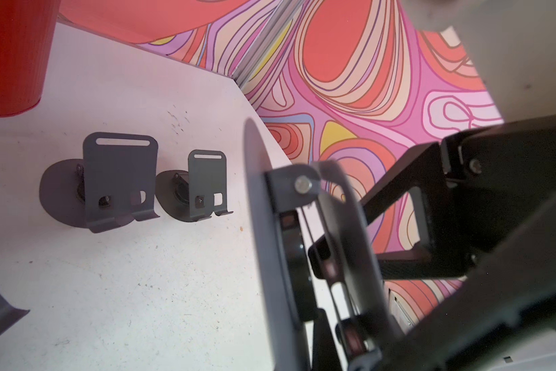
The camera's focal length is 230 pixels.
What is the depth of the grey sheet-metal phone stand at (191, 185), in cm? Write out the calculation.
Actual size: about 7.7 cm
Opposite edges: (188, 155), (195, 221)
Apparent size = sqrt((195 - 188)^2 + (221 - 155)^2) = 66 px
Depth = focal length * actual size / apparent size = 230 * 7.7 / 66 = 26.8 cm
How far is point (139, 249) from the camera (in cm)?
24.7
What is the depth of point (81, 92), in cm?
29.8
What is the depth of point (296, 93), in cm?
67.1
